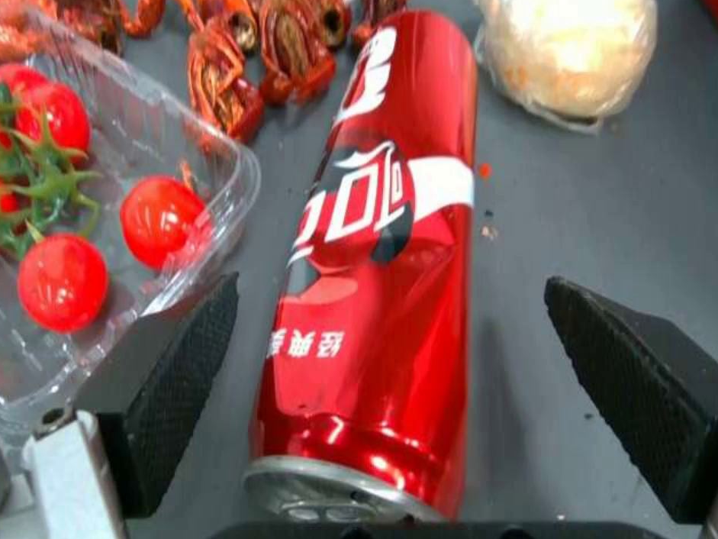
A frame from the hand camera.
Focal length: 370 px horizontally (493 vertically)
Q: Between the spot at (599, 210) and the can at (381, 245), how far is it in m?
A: Approx. 0.131m
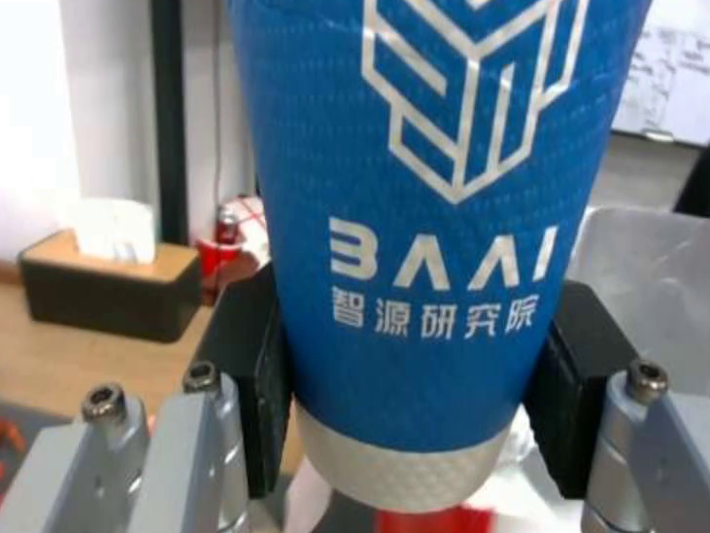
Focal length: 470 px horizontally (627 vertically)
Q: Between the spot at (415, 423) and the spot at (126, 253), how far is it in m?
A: Approx. 0.705m
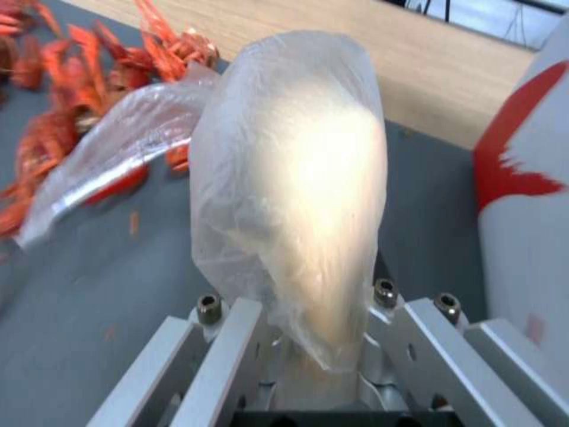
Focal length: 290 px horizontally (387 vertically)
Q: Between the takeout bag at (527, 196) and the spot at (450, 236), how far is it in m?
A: Approx. 0.073m
